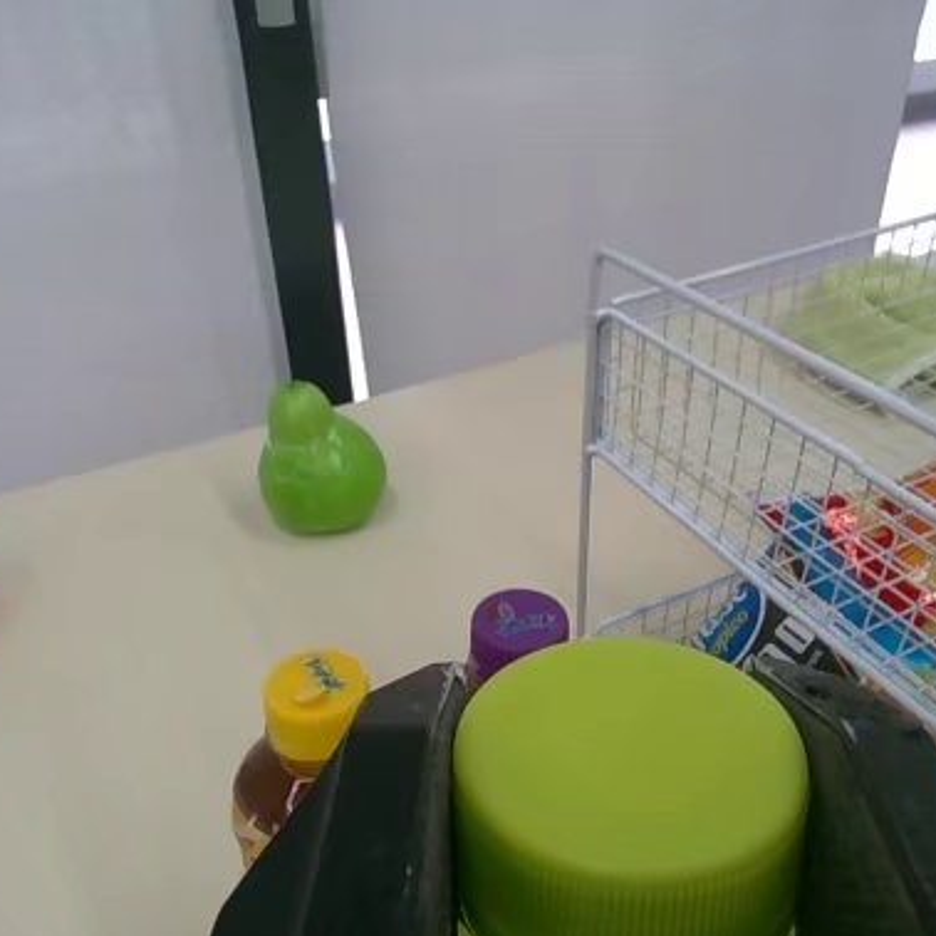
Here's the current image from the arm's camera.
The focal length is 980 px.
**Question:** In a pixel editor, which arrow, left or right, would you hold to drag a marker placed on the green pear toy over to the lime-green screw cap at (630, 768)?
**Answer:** Right

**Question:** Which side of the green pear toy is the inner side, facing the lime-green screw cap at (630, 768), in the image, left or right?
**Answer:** Right

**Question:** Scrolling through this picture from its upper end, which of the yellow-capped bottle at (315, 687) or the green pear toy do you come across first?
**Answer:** The green pear toy

